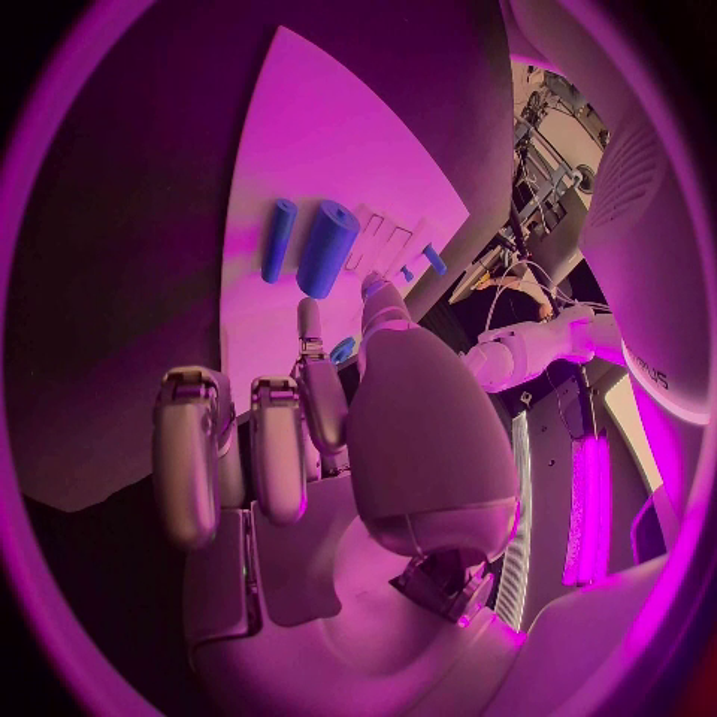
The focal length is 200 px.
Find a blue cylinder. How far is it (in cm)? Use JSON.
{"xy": [335, 230], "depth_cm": 12.2}
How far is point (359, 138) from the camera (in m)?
0.104
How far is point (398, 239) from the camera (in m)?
0.196
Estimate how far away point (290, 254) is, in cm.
15.1
